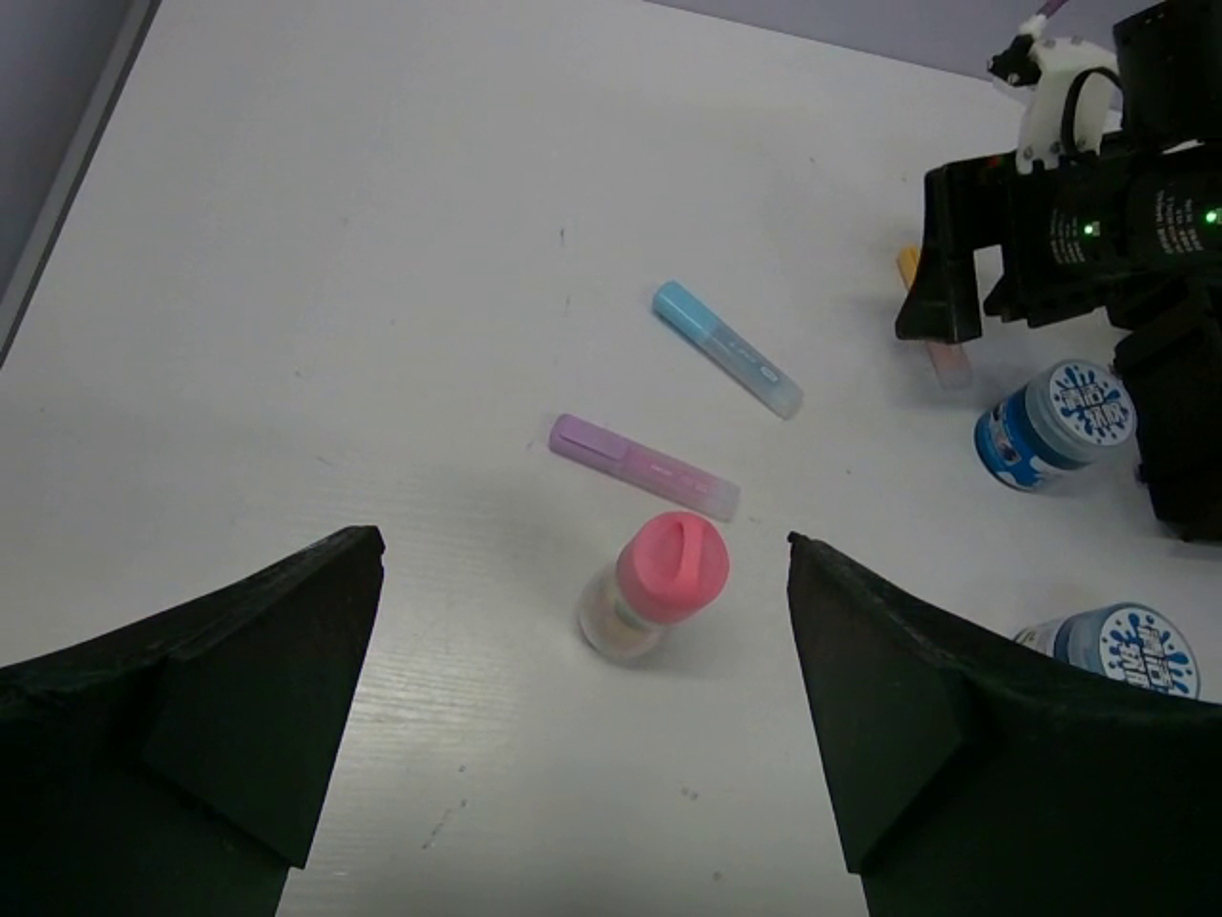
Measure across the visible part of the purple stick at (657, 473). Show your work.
True size ~ 11.9 cm
Edge pixels: (553, 429), (736, 507)
Size in the image = sqrt((736 - 553)**2 + (507 - 429)**2) = 199 px
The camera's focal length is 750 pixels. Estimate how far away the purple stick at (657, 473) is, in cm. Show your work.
Distance = focal length * true size / size in the image = 750 * 11.9 / 199 = 44.8 cm
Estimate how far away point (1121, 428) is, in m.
0.453
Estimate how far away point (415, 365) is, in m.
0.451
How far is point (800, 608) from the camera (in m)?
0.137
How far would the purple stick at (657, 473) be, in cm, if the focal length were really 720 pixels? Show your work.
Distance = focal length * true size / size in the image = 720 * 11.9 / 199 = 43.1 cm
